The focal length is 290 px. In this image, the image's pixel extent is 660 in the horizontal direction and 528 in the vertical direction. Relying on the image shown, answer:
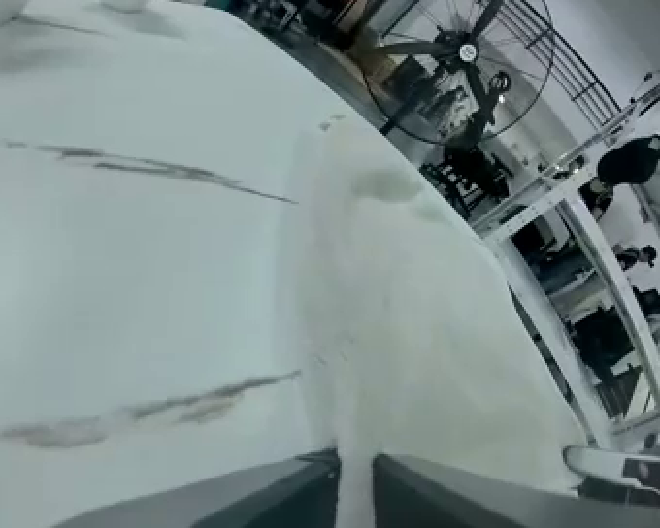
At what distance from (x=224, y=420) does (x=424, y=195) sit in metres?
0.424

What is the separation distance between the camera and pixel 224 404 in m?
0.095

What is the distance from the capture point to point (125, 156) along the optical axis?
0.134 meters

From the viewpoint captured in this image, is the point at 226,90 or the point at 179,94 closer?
the point at 179,94

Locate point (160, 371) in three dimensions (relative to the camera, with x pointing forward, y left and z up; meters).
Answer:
(0.089, 0.059, -0.035)

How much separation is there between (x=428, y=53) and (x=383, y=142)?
0.821m

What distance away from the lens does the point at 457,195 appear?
2.568 meters

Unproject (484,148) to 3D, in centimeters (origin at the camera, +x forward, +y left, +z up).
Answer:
(220.2, -123.7, 98.6)

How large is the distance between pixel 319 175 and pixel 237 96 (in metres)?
0.107

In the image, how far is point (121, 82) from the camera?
0.543 feet

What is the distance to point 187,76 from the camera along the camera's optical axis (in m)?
0.219

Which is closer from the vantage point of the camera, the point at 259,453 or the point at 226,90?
the point at 259,453

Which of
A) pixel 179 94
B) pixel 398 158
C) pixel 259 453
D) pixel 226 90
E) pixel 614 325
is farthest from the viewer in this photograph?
pixel 614 325

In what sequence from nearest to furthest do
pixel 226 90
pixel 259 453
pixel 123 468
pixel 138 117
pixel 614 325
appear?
pixel 123 468 < pixel 259 453 < pixel 138 117 < pixel 226 90 < pixel 614 325

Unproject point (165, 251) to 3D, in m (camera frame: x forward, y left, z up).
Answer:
(0.119, 0.070, 0.007)

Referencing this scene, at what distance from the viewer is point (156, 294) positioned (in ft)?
0.344

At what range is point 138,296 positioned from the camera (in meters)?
0.100

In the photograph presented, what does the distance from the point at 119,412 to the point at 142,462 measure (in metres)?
0.017

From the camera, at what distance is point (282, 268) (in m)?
0.157

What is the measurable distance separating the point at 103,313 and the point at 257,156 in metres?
0.154

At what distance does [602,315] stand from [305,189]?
266.3 cm

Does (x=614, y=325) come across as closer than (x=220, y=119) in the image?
No

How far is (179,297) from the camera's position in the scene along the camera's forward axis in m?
0.110
